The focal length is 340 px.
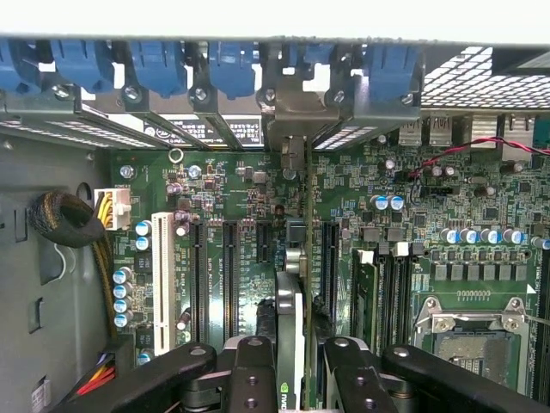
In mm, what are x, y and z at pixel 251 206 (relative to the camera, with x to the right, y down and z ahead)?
(-14, -2, 211)

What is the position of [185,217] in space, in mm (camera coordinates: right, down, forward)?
(-54, 4, 204)

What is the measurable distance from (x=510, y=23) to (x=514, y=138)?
0.151 meters

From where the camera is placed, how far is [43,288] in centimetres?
15.8

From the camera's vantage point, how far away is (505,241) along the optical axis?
21.4 cm

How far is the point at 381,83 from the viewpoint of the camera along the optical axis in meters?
0.091

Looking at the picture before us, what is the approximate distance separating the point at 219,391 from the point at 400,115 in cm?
9.4

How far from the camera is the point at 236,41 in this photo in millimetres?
61

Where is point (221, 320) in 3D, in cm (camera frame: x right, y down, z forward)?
(-3.4, 7.0, 21.5)

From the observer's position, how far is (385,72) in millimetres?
88

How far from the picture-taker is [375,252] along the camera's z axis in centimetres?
19.9

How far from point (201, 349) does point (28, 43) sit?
0.317 feet

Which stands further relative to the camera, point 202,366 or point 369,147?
point 369,147

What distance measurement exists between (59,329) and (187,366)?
0.393ft

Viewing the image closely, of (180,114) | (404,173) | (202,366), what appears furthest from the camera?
(404,173)

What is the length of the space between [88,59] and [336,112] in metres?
0.068

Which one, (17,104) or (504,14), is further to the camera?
(17,104)

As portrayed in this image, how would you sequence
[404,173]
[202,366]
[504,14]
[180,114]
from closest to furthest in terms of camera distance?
[504,14] → [202,366] → [180,114] → [404,173]

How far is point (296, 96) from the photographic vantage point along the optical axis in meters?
0.100

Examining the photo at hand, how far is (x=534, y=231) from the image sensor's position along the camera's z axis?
0.214 metres

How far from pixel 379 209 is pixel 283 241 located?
63mm

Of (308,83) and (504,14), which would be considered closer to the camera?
(504,14)

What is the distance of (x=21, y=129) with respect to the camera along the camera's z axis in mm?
126
